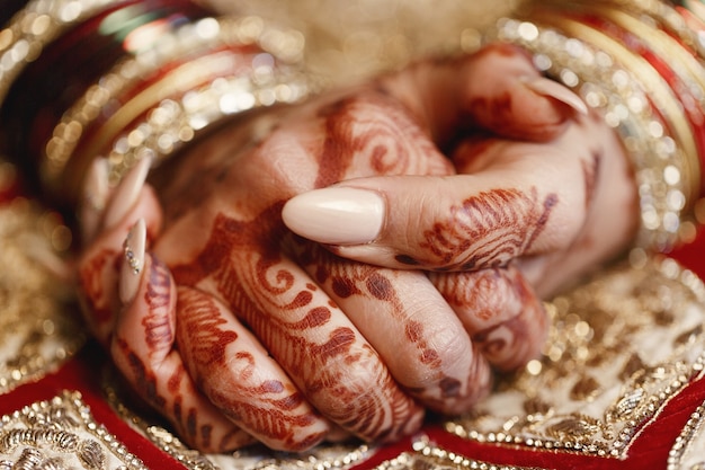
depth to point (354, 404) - 8.2 inches.
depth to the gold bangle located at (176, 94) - 10.7 inches.
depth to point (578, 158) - 9.2 inches.
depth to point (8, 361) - 9.6 inches.
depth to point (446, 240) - 8.2 inches.
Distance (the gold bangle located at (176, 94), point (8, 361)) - 2.7 inches.
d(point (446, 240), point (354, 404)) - 1.3 inches.
